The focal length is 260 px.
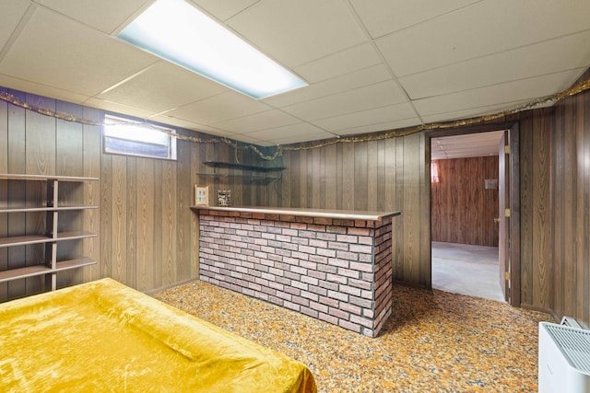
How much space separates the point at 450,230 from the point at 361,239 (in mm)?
6114

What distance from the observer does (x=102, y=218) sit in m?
2.88

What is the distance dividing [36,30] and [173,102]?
1.15 metres

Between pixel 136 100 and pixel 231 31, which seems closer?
pixel 231 31

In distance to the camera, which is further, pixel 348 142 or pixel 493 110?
pixel 348 142

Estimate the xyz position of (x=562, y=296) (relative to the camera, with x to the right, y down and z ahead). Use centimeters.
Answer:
(254, 95, 248)

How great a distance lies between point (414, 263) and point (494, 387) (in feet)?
6.31

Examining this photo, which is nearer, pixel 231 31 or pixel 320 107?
pixel 231 31

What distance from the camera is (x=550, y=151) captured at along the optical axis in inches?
109

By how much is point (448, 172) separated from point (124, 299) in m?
7.86

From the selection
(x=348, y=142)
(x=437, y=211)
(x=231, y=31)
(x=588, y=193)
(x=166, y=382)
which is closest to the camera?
(x=166, y=382)

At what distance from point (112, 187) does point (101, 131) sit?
622 millimetres

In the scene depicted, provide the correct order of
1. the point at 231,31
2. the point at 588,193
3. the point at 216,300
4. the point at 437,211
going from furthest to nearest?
the point at 437,211 → the point at 216,300 → the point at 588,193 → the point at 231,31

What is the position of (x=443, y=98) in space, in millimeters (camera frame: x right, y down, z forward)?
(1421, -942, 2494)

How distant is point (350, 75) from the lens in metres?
2.03

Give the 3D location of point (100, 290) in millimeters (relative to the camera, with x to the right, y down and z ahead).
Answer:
(-1435, 695, 1932)

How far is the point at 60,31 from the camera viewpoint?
1470mm

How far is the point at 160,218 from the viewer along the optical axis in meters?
3.39

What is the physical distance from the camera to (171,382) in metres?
1.05

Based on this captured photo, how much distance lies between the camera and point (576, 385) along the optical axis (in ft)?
3.75

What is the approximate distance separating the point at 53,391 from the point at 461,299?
3.75 meters

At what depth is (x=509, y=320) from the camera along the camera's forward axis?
2674 millimetres

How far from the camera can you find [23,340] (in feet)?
4.38
